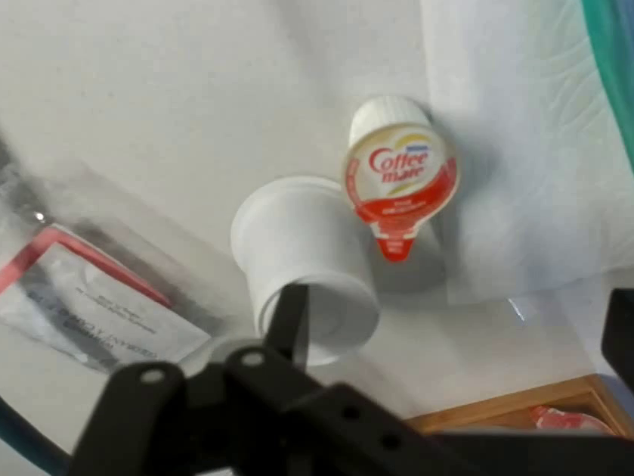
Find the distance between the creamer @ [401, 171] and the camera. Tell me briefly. The z-distance from the camera to the creamer @ [401, 171] is 15.8cm.
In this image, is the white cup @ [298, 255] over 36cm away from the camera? No
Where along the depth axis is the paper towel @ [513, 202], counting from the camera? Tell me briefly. Seen from the camera, the paper towel @ [513, 202] lies at a depth of 20.0cm.
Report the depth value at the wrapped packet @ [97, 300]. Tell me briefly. The wrapped packet @ [97, 300] lies at roughly 19.3cm from the camera.
